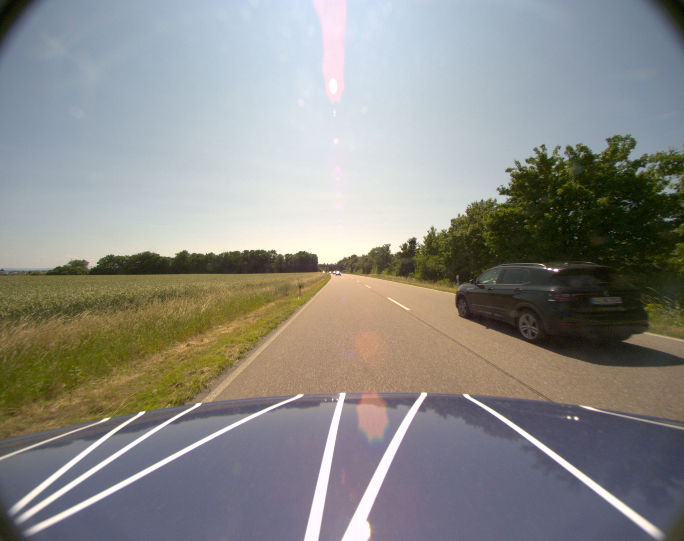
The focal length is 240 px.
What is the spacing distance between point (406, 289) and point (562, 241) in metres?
9.75

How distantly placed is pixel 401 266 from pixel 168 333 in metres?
38.4

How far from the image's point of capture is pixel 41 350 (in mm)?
4561

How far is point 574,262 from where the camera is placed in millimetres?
11066

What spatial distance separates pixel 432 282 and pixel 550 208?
700 inches

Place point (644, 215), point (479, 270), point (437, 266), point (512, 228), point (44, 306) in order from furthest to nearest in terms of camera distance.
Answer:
point (437, 266)
point (479, 270)
point (512, 228)
point (644, 215)
point (44, 306)

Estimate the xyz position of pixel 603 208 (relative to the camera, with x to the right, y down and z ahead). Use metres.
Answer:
(9.90, -2.48, 9.15)

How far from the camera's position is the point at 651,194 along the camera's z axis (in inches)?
398

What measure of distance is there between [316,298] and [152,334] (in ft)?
30.2

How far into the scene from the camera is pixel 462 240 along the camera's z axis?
70.2ft

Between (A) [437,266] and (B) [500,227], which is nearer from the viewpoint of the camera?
(B) [500,227]

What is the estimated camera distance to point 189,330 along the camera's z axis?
6789mm

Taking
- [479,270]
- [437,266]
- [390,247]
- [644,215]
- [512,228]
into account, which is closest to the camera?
[644,215]

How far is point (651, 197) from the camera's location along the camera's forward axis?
10146 mm

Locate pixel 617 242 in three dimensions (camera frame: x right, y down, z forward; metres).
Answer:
(11.05, -1.24, 9.68)

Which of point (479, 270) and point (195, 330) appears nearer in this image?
point (195, 330)

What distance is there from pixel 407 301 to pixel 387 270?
4158 cm

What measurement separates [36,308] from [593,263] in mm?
19976

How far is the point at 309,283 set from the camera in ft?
105

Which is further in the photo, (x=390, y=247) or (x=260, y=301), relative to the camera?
(x=390, y=247)

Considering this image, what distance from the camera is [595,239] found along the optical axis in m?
10.1

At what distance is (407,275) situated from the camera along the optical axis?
4013cm

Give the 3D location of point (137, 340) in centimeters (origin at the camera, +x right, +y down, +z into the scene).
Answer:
(-508, 165, 591)
